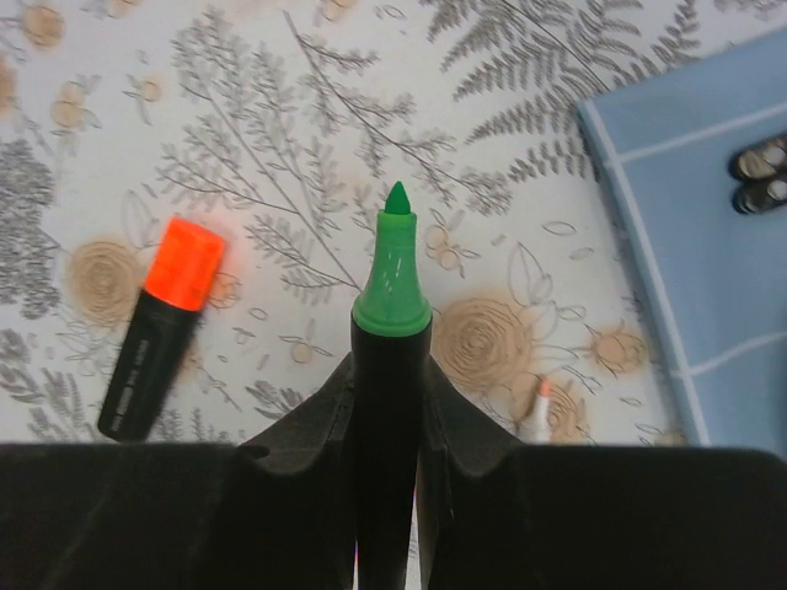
[INFO] depth reading for the marker at (176, 288) (cm): 20
